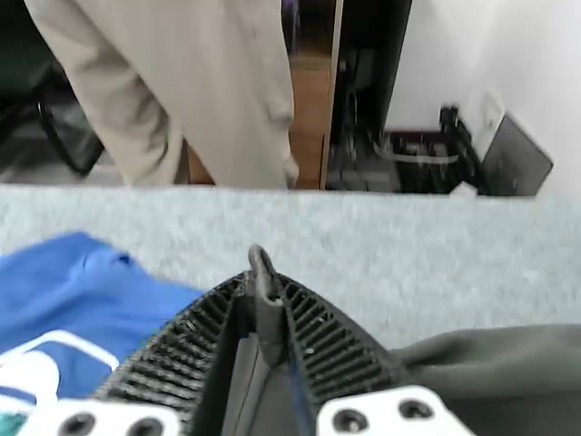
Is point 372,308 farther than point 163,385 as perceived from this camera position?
Yes

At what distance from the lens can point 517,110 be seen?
103.0cm

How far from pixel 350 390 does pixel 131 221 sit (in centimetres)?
40.2

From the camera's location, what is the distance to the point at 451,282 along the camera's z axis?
0.35 m

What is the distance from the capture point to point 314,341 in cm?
9.6

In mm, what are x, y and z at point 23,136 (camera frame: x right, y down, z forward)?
(-995, -296, 1604)

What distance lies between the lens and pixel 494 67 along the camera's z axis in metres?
1.11

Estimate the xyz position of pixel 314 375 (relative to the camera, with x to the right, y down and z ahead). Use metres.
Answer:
(0.007, 0.034, 0.086)

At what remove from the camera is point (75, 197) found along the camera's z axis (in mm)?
482

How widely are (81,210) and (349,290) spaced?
31.0 cm

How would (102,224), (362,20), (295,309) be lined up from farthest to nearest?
1. (362,20)
2. (102,224)
3. (295,309)

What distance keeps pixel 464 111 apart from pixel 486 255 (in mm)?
1079

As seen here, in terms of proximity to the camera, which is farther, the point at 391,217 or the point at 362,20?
the point at 362,20

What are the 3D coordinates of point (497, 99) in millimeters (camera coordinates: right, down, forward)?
(583, -304, 1112)

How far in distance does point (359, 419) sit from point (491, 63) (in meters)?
1.27

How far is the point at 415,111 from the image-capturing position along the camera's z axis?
133.0 cm

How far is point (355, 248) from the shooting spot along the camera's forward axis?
1.264ft

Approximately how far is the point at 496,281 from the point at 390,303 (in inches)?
3.53

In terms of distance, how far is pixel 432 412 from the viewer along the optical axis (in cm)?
7.3

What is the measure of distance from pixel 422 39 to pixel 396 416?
1.29m

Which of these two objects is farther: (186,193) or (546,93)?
(546,93)

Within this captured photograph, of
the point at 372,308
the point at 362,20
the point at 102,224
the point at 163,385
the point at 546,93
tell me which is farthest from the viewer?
the point at 362,20

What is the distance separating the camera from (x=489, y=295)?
0.34 m
